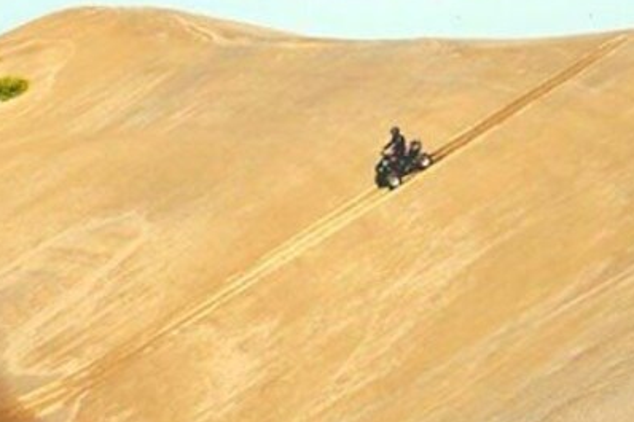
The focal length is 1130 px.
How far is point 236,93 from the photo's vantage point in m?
40.3

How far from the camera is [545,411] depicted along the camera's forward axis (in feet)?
33.6

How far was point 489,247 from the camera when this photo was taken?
20746 millimetres

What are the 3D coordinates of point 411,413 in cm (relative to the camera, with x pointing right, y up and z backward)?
(113, -241, -1338)

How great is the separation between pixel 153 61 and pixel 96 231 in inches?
763

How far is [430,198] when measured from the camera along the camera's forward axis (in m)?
24.7

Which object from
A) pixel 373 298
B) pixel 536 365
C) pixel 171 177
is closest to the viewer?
pixel 536 365

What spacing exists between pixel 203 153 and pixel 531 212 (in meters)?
14.9

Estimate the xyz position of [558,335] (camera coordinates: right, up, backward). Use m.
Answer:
(2.92, -1.51, -13.55)

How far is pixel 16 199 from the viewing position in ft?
117

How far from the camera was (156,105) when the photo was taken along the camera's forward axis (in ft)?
138

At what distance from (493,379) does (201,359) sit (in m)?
8.93

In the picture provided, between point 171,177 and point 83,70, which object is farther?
point 83,70

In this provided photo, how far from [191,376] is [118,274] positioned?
8.15 meters

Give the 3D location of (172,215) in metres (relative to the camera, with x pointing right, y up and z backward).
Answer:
(-3.81, -0.13, -30.06)

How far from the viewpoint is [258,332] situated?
21.2 meters

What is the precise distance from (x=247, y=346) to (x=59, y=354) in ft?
19.1

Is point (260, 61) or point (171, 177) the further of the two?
point (260, 61)

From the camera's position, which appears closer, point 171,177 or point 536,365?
point 536,365

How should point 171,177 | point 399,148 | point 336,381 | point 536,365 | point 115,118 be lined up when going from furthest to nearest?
point 115,118, point 171,177, point 399,148, point 336,381, point 536,365

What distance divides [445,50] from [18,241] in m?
15.3

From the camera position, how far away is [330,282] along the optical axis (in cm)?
2224

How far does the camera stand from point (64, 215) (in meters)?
32.9
